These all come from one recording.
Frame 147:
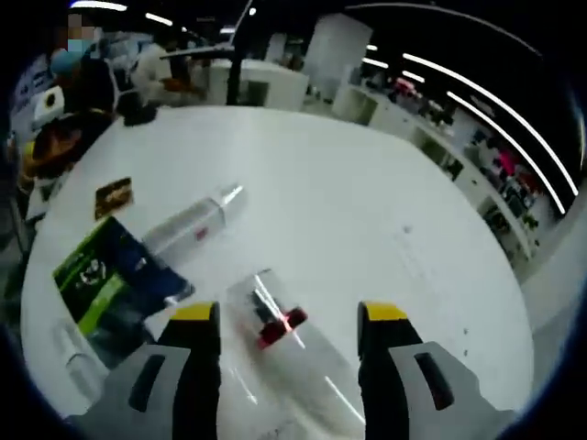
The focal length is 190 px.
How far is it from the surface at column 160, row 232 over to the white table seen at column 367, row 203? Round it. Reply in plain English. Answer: Straight line: 29 centimetres.
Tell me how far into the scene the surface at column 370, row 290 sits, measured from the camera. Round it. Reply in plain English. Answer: 19 centimetres, roughly.
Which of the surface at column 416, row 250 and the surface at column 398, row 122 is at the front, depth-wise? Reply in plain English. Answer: Should be the surface at column 416, row 250.
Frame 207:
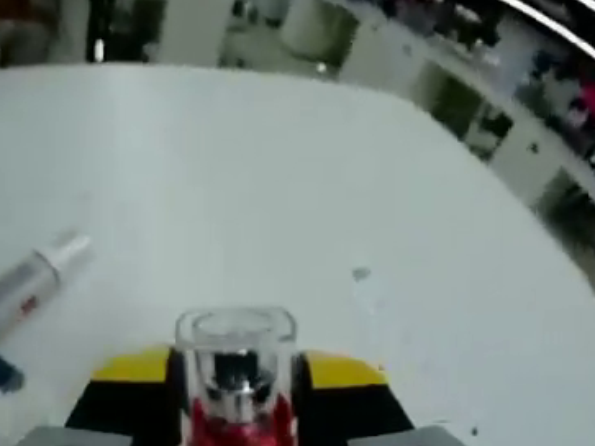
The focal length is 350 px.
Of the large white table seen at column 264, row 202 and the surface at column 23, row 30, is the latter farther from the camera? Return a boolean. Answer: True
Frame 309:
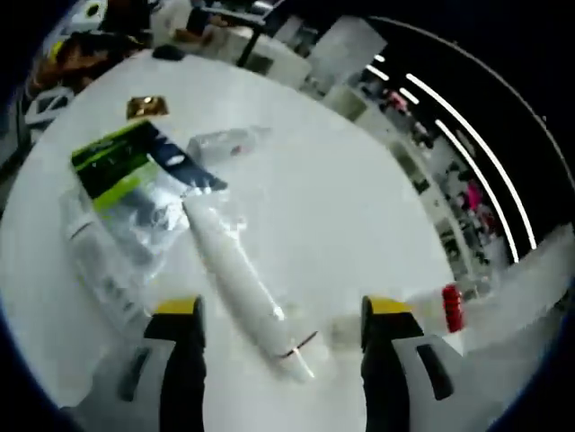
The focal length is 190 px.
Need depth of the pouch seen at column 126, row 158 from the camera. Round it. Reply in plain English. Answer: Estimated at 14 centimetres.
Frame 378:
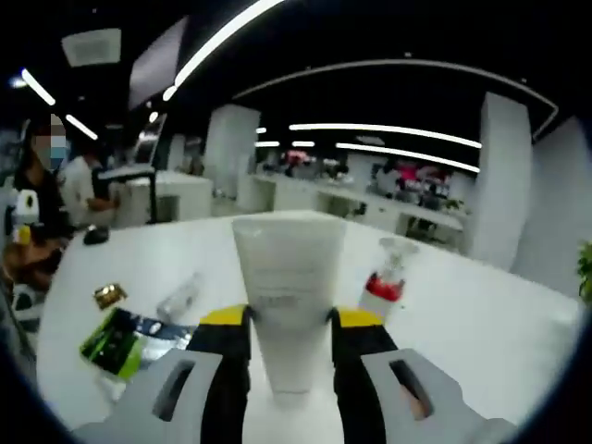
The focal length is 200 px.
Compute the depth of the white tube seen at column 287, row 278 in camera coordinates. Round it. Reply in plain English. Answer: Its depth is about 10 centimetres.
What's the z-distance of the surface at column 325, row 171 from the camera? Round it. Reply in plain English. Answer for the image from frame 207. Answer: 46 centimetres.
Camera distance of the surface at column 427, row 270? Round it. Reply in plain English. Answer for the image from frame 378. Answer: It's 51 centimetres away.
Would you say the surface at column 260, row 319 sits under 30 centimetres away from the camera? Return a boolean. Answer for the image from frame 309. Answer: True
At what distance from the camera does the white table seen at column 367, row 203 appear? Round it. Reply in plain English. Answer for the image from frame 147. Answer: It's roughly 30 centimetres from the lens.
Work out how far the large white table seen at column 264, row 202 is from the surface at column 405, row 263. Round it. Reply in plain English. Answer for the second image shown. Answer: 17 centimetres
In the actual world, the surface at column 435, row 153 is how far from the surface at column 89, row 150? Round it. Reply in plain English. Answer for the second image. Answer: Around 62 centimetres, point to point.
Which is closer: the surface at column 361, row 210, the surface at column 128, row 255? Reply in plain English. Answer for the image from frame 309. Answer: That's the surface at column 128, row 255.
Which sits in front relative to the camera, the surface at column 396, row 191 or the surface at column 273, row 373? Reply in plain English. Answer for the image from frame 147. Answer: The surface at column 273, row 373 is nearer.
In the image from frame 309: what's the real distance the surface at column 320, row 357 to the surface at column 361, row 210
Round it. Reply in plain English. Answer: approx 27 centimetres
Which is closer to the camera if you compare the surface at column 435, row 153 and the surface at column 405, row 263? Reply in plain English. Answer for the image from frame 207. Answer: It looks like the surface at column 405, row 263 is nearer.
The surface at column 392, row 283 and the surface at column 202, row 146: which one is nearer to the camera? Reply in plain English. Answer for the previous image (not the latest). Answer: Pretty sure it's the surface at column 202, row 146.
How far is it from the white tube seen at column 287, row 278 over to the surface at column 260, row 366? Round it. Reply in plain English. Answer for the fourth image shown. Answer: Somewhere around 18 centimetres.
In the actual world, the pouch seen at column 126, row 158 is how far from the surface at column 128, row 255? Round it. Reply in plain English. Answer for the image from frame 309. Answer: Around 10 centimetres, point to point.
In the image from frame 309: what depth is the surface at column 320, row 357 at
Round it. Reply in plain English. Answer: Looks like 16 centimetres.
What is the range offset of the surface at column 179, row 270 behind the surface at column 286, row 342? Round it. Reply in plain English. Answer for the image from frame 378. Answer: Around 26 centimetres deeper.
